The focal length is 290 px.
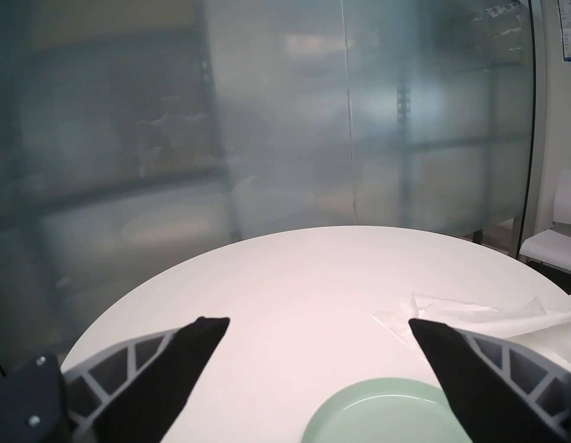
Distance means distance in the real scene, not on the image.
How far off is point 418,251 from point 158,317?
1.996 feet

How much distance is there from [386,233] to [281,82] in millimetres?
585

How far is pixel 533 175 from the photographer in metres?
1.62

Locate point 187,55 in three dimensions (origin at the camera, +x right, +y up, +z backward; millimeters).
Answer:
(-291, 485, -836)

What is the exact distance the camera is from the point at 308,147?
39.74 inches

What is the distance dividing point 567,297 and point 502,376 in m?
0.57

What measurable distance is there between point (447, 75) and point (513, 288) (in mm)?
1064

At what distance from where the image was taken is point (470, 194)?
4.581 feet

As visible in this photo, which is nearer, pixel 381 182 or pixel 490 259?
pixel 490 259

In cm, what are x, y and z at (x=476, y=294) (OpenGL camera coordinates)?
(35.3, -13.1, -47.0)

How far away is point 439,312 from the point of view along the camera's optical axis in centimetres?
44.4

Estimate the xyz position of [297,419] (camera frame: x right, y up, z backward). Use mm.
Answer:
(11, -229, -301)

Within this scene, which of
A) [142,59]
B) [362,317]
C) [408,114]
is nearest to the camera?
[362,317]

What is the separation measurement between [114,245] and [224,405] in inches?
29.14

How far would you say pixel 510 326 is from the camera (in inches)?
14.49

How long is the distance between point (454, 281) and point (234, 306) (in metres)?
0.45

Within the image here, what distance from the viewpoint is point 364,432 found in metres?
0.26

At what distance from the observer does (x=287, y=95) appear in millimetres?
946

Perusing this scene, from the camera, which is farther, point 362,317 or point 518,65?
point 518,65

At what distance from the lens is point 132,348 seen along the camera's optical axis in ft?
0.26

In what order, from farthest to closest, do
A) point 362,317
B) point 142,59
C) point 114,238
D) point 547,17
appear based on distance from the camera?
point 547,17 → point 114,238 → point 142,59 → point 362,317

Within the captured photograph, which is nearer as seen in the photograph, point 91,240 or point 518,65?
point 91,240

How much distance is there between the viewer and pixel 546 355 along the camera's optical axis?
11.83 inches
